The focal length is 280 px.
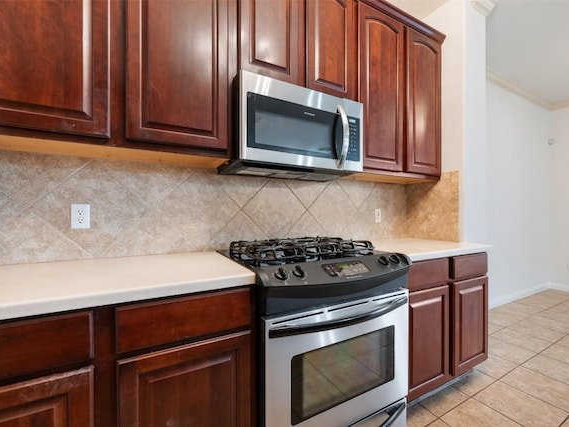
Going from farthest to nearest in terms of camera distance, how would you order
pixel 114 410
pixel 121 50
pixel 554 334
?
pixel 554 334 > pixel 121 50 > pixel 114 410

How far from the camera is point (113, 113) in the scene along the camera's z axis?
112cm

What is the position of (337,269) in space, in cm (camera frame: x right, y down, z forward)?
(23, 24, 121)

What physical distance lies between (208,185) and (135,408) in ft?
3.48

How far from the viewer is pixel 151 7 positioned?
1155mm

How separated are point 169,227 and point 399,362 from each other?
141 cm

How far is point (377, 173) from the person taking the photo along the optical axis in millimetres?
1874

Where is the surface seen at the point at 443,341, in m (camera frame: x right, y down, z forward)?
(0.99, 0.80, 1.73)

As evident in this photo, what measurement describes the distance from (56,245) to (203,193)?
27.8 inches

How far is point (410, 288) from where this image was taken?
5.16ft

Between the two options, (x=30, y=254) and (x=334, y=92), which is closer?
(x=30, y=254)

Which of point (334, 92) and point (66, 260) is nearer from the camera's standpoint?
point (66, 260)

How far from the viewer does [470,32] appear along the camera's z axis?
2.14 m

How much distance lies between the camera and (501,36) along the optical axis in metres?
2.59

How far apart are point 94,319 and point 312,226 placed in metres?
1.39

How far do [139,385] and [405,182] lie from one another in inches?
88.6

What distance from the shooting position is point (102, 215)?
1351 mm

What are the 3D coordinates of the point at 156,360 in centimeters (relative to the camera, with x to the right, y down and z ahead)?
(-41, 47, 90)

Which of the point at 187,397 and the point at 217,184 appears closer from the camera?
the point at 187,397

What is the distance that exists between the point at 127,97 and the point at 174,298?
82cm

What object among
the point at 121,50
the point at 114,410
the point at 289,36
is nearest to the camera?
the point at 114,410

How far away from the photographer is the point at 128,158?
1.39 metres

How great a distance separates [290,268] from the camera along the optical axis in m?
1.12
